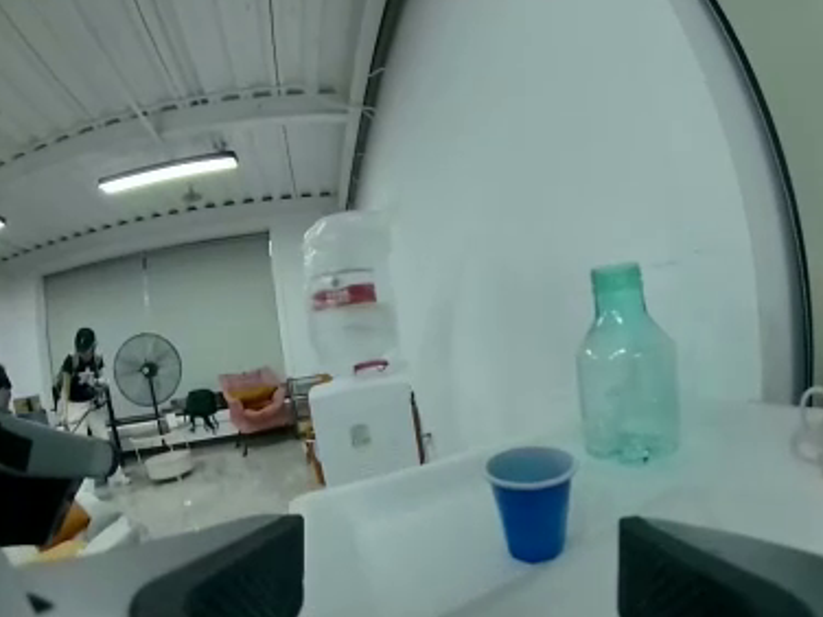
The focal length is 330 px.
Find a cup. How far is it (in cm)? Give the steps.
Location: (528, 504)
Endpoints: (497, 505), (568, 505)
Span in the image = 568 - 497 = 71 px
Physical span ≈ 5.1 cm
Depth = focal length × physical span / span in the image = 330 × 5.1 / 71 = 23.7 cm
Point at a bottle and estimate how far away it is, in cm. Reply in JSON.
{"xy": [627, 368], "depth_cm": 35.6}
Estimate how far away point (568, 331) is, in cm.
65.8
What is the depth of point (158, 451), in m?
2.941
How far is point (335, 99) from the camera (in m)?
2.167
